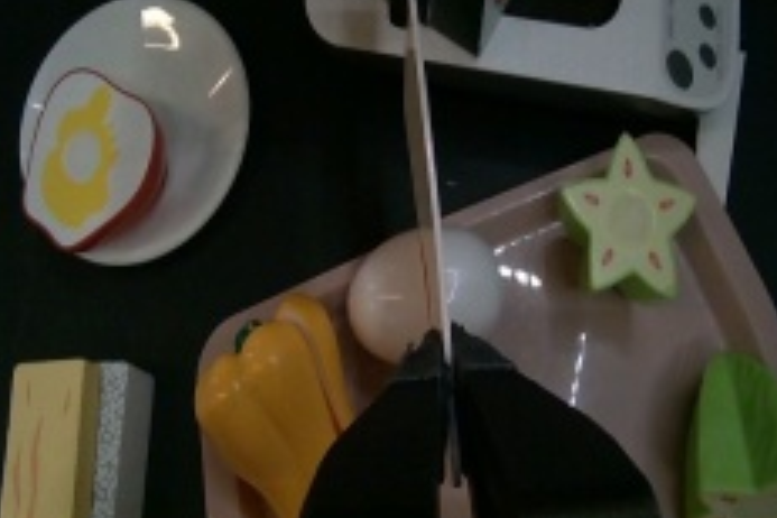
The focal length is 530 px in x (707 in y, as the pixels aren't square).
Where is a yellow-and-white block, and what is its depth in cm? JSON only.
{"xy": [68, 509], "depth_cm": 18.5}
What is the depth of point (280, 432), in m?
0.180
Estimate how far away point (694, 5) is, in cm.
23.3
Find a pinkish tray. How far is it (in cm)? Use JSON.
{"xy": [617, 358], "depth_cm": 22.5}
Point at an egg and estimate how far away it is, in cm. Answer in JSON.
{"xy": [385, 294], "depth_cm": 19.6}
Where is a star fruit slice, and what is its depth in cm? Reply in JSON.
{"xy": [623, 213], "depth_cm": 21.0}
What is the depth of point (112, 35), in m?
0.260
